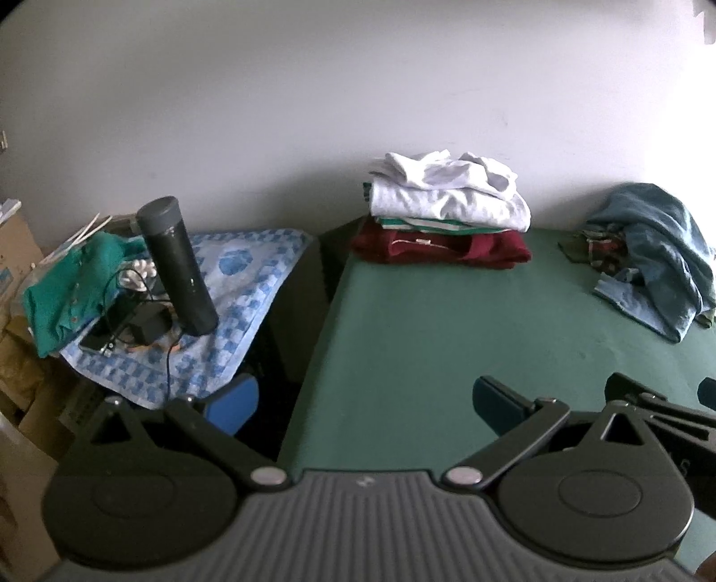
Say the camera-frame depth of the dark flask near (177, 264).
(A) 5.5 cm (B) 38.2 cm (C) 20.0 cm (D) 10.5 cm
B
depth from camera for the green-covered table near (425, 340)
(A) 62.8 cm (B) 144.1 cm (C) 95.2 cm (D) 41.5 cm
D
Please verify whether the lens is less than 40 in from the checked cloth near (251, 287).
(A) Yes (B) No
A
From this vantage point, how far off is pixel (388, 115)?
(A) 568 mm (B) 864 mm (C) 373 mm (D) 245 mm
A
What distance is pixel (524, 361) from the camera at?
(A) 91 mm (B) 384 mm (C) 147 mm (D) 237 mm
B
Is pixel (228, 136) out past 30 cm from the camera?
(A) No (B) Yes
B
